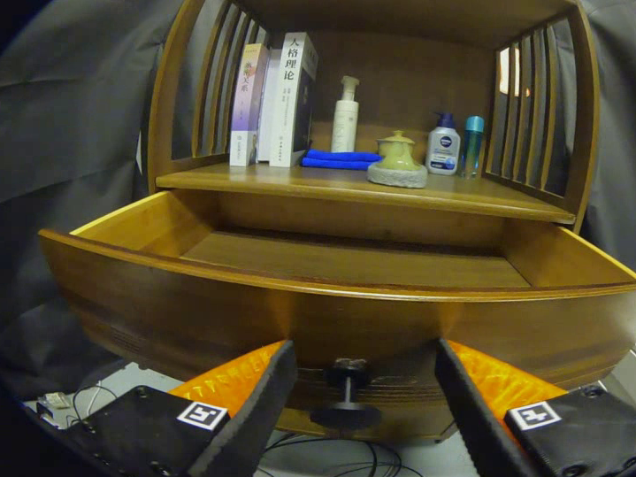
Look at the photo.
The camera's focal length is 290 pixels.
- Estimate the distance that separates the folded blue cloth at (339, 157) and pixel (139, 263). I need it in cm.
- 38.2 centimeters
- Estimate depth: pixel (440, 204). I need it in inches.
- 10.9 inches
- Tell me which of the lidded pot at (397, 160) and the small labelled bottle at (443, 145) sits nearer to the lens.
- the lidded pot
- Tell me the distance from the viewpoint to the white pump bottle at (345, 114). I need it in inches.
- 19.1 inches
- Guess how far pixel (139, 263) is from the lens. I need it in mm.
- 141 millimeters
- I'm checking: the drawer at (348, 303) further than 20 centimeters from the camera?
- no
